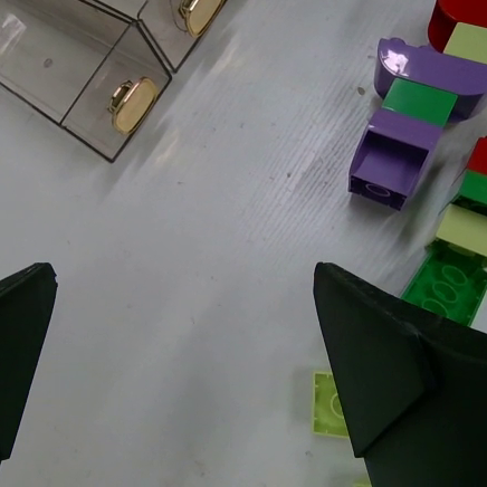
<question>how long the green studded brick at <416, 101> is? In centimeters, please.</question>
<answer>about 3.1 cm</answer>
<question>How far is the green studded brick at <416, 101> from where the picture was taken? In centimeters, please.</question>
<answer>about 21.9 cm</answer>
